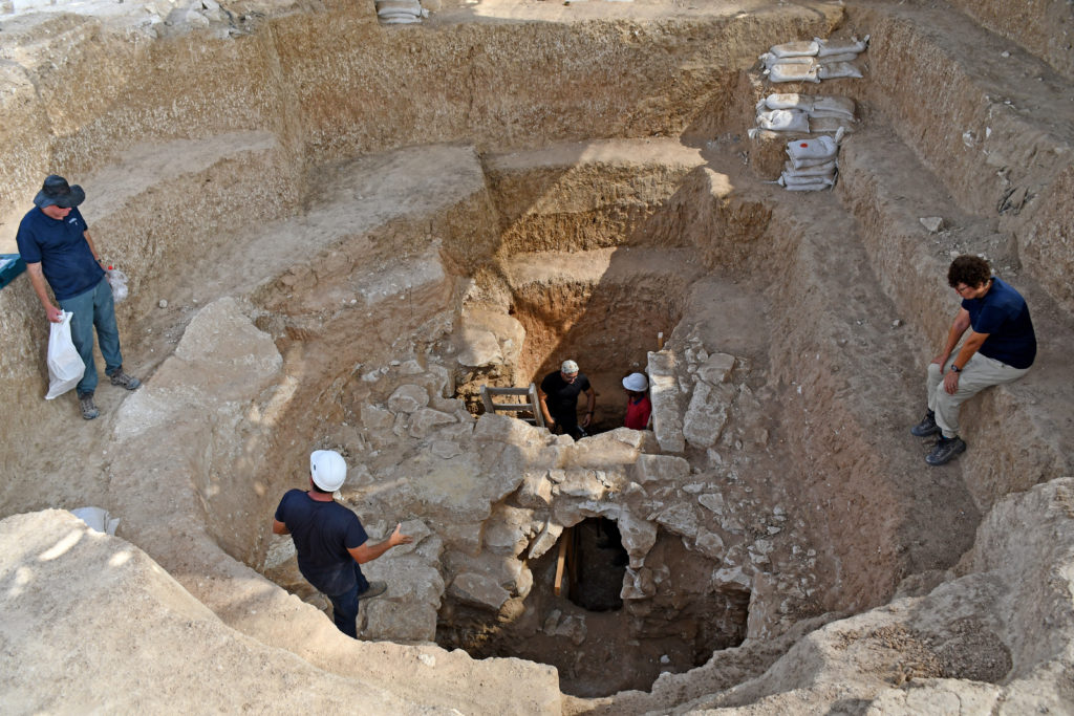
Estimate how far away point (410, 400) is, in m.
6.92
